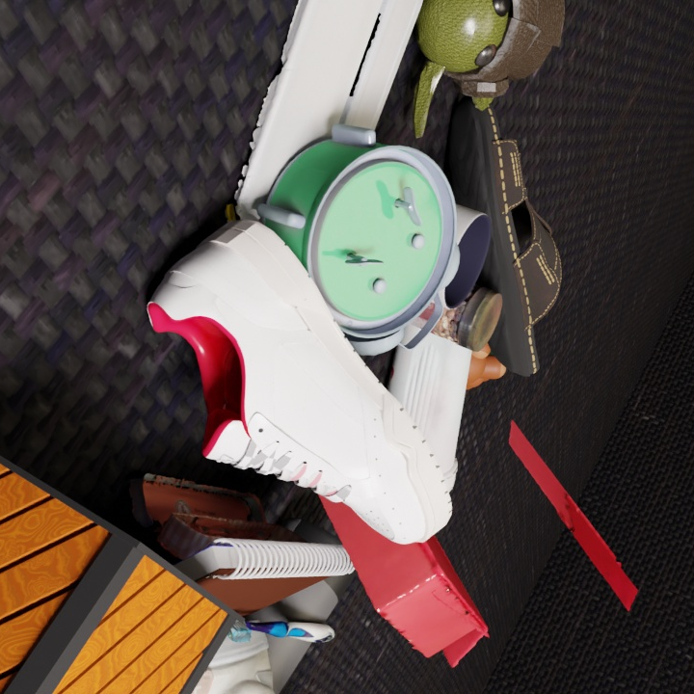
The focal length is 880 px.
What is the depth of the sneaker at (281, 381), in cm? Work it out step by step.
Edges: (201, 242), (417, 543)
Real span across the view ≈ 22.6 cm
Apparent span = √((417 - 201)² + (543 - 242)²) = 370 px
Distance from the camera = focal length × real span / apparent span = 880 × 22.6 / 370 = 53.8 cm
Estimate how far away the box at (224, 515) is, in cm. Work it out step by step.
Edges: (132, 507), (299, 541)
Real span across the view ≈ 12.3 cm
Apparent span = √((299 - 132)² + (541 - 507)²) = 170 px
Distance from the camera = focal length × real span / apparent span = 880 × 12.3 / 170 = 63.7 cm
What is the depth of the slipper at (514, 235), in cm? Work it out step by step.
Edges: (468, 97), (535, 373)
Real span across the view ≈ 26.0 cm
Apparent span = √((535 - 468)² + (373 - 97)²) = 284 px
Distance from the camera = focal length × real span / apparent span = 880 × 26.0 / 284 = 80.6 cm
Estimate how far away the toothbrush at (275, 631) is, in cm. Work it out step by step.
Edges: (230, 630), (334, 631)
Real span across the view ≈ 8.1 cm
Apparent span = √((334 - 230)² + (631 - 630)²) = 104 px
Distance from the camera = focal length × real span / apparent span = 880 × 8.1 / 104 = 68.5 cm
